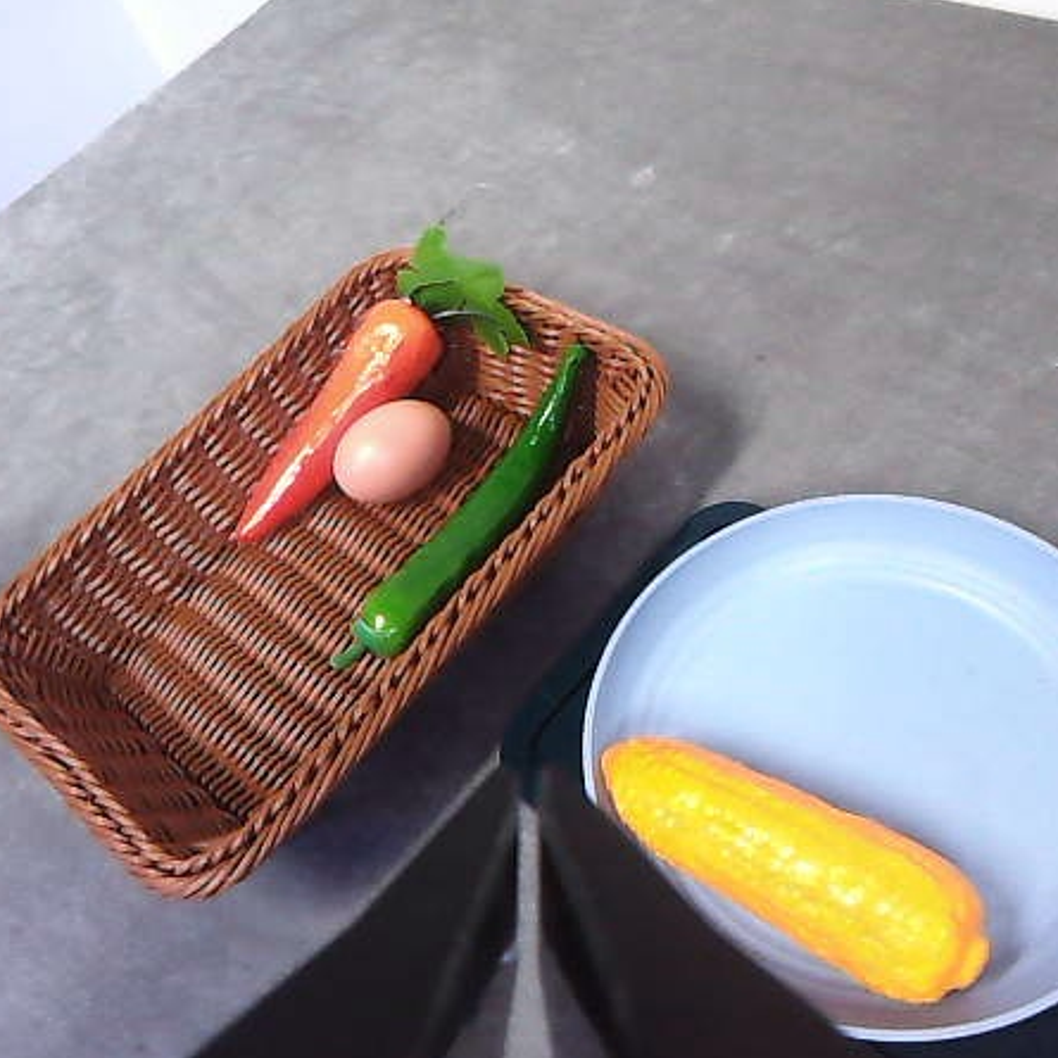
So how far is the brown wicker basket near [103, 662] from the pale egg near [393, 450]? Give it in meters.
0.169 m.

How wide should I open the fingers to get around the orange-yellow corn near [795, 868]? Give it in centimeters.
4.3 cm.

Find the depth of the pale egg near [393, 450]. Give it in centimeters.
49.0 cm.

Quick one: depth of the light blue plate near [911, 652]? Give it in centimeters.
41.0 cm.

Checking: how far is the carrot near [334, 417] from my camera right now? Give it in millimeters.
507 mm.

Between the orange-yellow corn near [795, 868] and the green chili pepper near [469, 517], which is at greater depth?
The green chili pepper.

